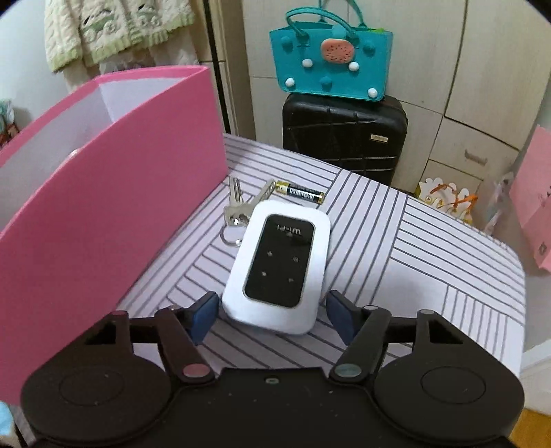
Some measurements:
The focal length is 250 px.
As for point 175,329 and point 269,356, the farther away is point 269,356.
The distance between the lens and point 93,303 is 14 cm.
In camera coordinates, point 116,65 has a depth of 94 cm.
The distance of point 269,356 from point 116,65 is about 152 cm.
In this photo, of point 103,226 and point 381,92, the one closer to the camera is point 103,226.
A straight line from point 355,103 to point 381,92 would be 8 cm long.
